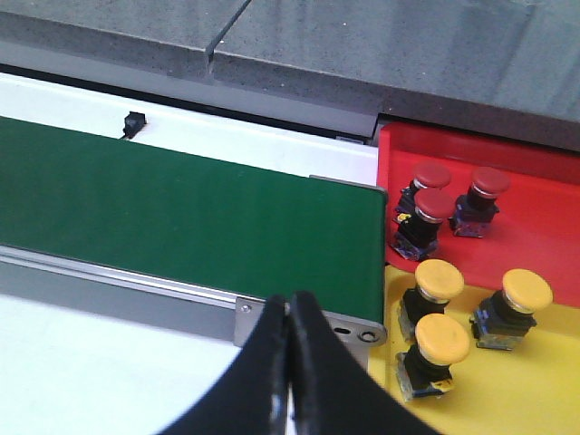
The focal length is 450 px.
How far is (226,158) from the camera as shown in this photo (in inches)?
21.86

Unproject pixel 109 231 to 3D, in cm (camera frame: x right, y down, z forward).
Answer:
(-14.3, 2.0, 35.9)

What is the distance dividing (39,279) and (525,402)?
42.6 centimetres

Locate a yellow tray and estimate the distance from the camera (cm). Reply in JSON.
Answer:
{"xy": [535, 381], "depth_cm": 37.8}

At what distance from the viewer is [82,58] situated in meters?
0.599

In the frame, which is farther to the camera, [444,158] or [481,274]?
[444,158]

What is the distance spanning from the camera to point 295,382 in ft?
0.300

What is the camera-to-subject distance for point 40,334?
367mm

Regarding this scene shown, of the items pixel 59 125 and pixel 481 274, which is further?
pixel 59 125

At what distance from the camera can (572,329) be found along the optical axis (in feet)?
1.350

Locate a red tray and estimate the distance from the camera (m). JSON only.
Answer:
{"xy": [535, 227], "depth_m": 0.514}

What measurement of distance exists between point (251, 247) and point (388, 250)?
142mm

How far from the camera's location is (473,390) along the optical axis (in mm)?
366

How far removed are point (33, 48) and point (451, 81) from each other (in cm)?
55.0

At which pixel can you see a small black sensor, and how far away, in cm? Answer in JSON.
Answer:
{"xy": [133, 121], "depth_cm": 57.1}

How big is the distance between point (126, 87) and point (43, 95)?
0.109 m

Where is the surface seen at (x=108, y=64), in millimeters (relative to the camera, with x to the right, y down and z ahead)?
(-238, -190, 600)

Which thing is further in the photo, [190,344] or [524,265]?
[524,265]

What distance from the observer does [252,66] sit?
1.811 feet

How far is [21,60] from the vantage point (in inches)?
24.65
